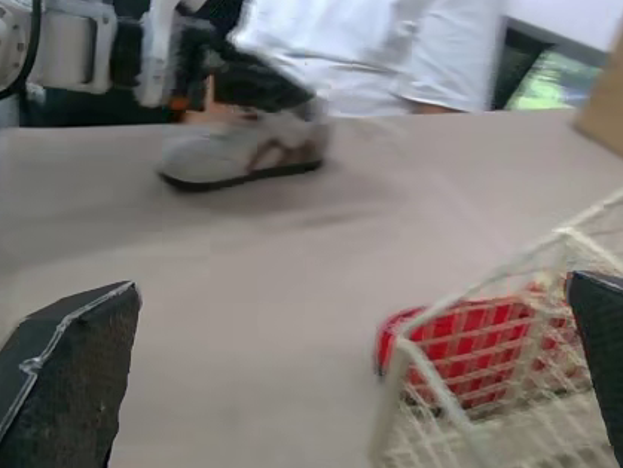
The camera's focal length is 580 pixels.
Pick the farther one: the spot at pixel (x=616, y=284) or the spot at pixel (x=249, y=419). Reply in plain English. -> It's the spot at pixel (x=249, y=419).
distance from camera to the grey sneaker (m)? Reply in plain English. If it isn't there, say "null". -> Maybe 0.474 metres.
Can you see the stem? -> No
